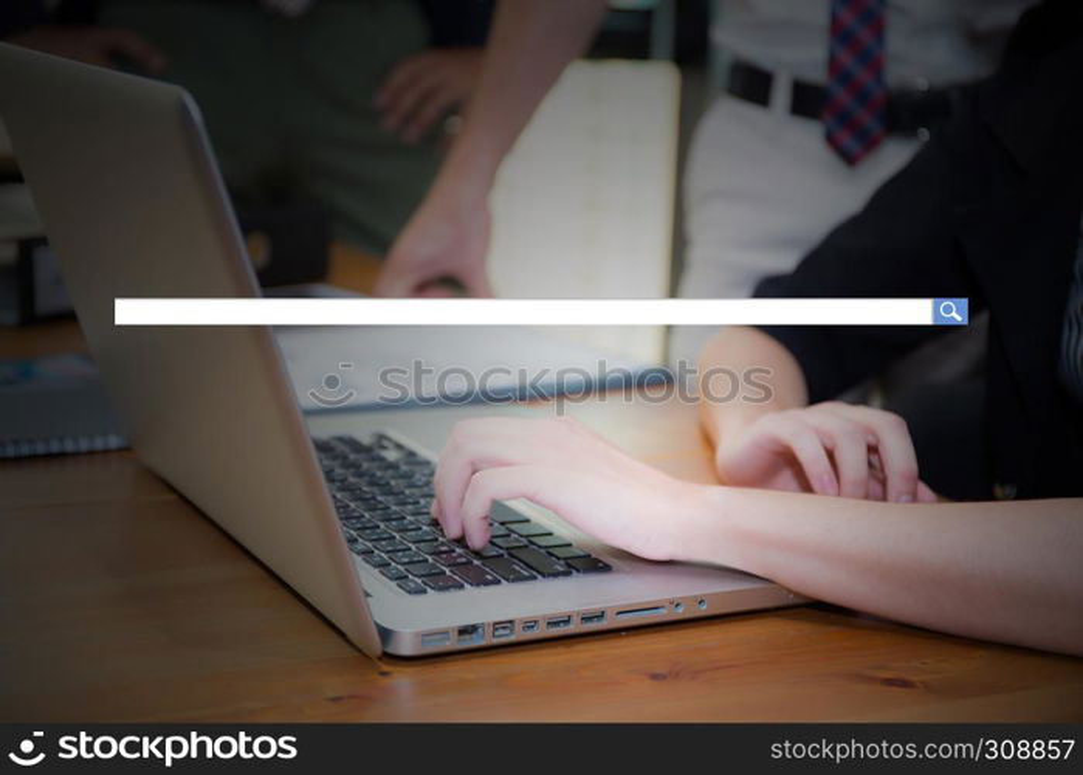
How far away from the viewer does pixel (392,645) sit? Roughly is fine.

1.1 m

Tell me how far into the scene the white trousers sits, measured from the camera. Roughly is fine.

2.1 m

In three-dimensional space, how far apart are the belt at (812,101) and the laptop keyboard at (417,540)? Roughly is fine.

0.9 m

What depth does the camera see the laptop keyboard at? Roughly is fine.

1.3 m

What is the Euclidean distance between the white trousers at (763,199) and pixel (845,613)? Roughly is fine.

0.9 m

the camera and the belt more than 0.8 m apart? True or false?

True

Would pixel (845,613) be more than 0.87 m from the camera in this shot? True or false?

True

